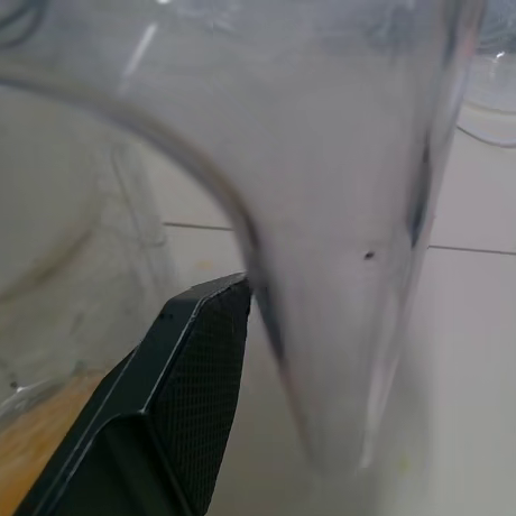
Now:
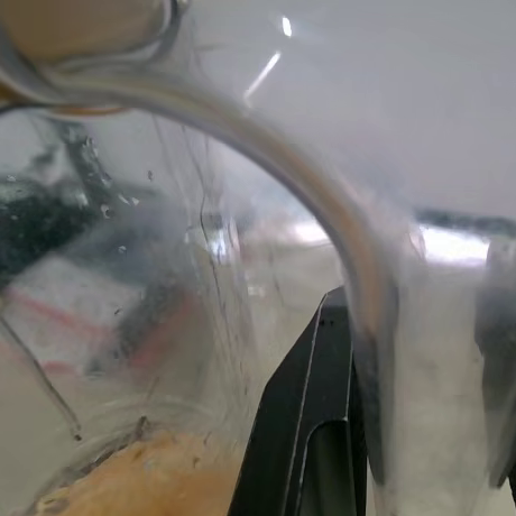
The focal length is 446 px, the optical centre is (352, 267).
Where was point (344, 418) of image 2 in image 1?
on the gripper
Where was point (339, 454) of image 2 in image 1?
on the gripper
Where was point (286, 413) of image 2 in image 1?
on the gripper
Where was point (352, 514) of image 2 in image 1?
on the gripper
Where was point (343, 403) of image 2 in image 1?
on the gripper
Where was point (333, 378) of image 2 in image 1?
on the gripper
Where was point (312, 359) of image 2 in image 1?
on the gripper
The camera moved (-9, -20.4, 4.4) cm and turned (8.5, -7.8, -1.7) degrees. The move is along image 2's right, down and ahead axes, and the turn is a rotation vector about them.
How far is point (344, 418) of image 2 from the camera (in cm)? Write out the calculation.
In image 1: it moves with the camera, so can't triangulate
Depth by eye ≈ 6.0 cm
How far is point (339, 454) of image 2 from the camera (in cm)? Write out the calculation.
In image 1: it moves with the camera, so can't triangulate
Depth by eye ≈ 6.2 cm
